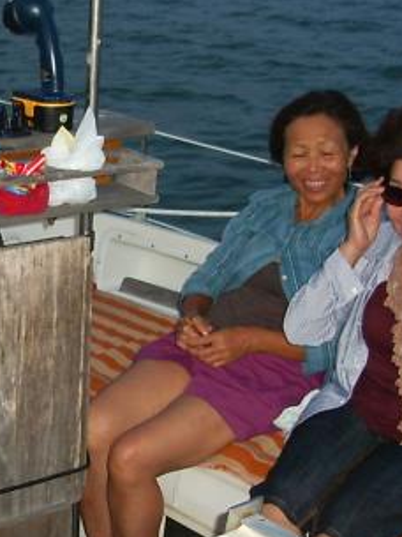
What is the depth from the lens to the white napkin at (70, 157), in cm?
245.7
